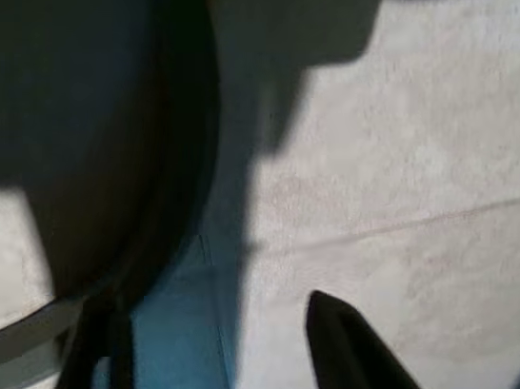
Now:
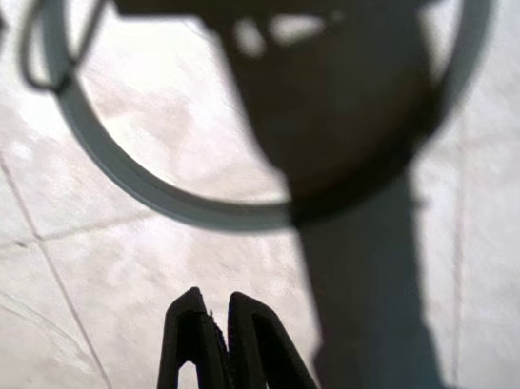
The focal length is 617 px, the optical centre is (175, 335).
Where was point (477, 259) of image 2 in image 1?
[255, 377]
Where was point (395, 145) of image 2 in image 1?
[94, 277]
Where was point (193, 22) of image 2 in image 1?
out of view
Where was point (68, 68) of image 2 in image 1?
out of view
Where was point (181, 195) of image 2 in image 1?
out of view
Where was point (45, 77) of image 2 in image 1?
out of view
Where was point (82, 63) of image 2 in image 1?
out of view
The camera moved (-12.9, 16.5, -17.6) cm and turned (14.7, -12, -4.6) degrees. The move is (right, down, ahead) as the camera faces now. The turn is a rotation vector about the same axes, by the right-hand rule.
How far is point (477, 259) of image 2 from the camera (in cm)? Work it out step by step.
Match in image 1: (255, 377)
Lens distortion: small
With the camera's turn undone = (255, 377) rotated by (-14.7, 12, 4.6) degrees = (390, 563)
Parallax in y = 563 - 259 = 304 px
Pixels from centre = 563 - 335 = 228 px
Depth = (focal length × move down - pixels from centre × move ahead) / parallax = (617 × 16.5 - 228 × (-17.6)) / 304 = (10180.5 - (-4012.8)) / 304 = 14193.3 / 304 = 46.7 cm
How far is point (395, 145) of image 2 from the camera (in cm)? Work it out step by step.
Match in image 1: (94, 277)
Lens distortion: small
With the camera's turn undone = (94, 277) rotated by (-14.7, 12, 4.6) degrees = (223, 436)
Parallax in y = 436 - 145 = 291 px
Pixels from centre = 436 - 335 = 101 px
Depth = (focal length × move down - pixels from centre × move ahead) / parallax = (617 × 16.5 - 101 × (-17.6)) / 291 = (10180.5 - (-1777.6)) / 291 = 11958.1 / 291 = 41.1 cm
